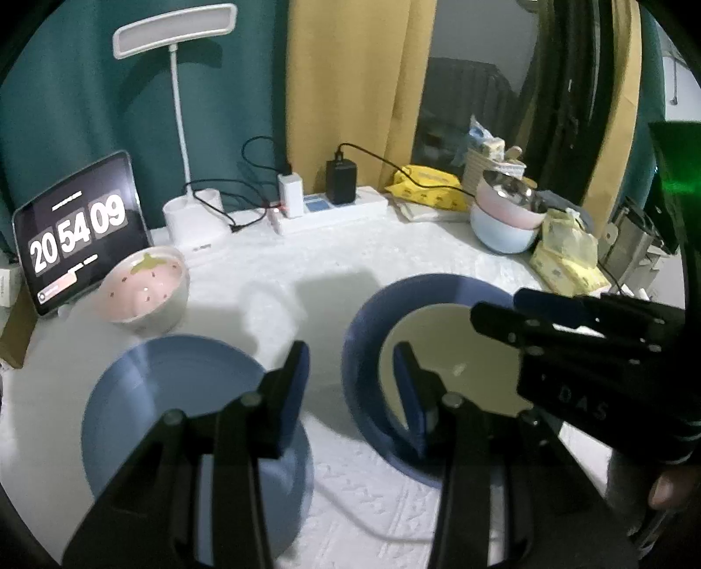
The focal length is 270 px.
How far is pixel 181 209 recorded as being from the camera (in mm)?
314

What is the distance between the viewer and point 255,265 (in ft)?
1.110

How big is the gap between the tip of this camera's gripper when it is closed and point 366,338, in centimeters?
5.2

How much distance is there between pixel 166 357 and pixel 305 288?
17.4cm

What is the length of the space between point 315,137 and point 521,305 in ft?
1.185

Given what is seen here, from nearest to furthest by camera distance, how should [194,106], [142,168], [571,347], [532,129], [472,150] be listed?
[571,347] → [194,106] → [142,168] → [472,150] → [532,129]

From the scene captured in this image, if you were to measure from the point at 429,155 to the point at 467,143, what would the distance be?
0.308 meters

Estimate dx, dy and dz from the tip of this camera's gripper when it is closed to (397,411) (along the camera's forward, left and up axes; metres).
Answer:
(0.013, -0.029, -0.041)

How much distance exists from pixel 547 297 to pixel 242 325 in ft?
0.893

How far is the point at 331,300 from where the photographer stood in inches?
11.83

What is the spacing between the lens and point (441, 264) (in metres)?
0.355

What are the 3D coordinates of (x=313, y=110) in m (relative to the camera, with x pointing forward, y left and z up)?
(0.334, 0.052, 0.252)

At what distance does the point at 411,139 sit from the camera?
0.422 metres

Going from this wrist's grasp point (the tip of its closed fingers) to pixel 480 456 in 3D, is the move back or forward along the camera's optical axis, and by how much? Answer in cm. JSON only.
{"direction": "back", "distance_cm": 7.9}

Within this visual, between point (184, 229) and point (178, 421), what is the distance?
1.126 ft

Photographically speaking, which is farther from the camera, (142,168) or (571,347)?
(142,168)

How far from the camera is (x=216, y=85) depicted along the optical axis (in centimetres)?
26.9

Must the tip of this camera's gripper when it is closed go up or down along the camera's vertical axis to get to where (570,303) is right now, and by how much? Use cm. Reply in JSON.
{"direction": "up", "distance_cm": 2.2}

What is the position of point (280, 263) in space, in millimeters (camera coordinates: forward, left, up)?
(343, 88, 25)

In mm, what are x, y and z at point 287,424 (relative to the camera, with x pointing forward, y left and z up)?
(77, 20, -46)

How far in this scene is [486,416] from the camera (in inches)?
2.84

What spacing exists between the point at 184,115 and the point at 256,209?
0.681 feet

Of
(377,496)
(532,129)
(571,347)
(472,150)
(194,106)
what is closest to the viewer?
(571,347)

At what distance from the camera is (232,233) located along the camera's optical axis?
38.4cm

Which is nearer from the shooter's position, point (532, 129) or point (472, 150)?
point (472, 150)

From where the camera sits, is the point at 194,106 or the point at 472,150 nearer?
the point at 194,106

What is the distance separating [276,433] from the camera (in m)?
0.069
